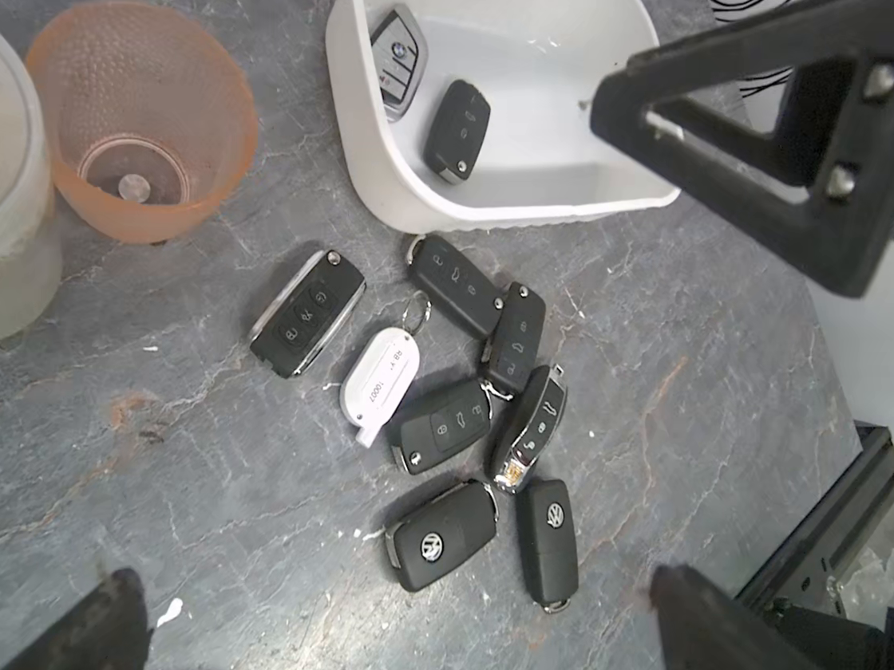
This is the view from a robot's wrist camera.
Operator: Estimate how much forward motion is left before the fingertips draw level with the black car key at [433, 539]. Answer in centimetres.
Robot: 12.8cm more.
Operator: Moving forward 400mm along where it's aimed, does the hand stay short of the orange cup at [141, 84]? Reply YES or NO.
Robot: NO.
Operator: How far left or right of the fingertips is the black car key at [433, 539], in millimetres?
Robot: Roughly 18mm right for the black car key at [433, 539].
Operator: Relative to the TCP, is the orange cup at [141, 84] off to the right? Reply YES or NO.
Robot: NO.
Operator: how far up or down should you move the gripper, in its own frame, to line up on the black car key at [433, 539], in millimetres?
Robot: The gripper's vertical error to the black car key at [433, 539], expressed in its own frame, is 144mm down.
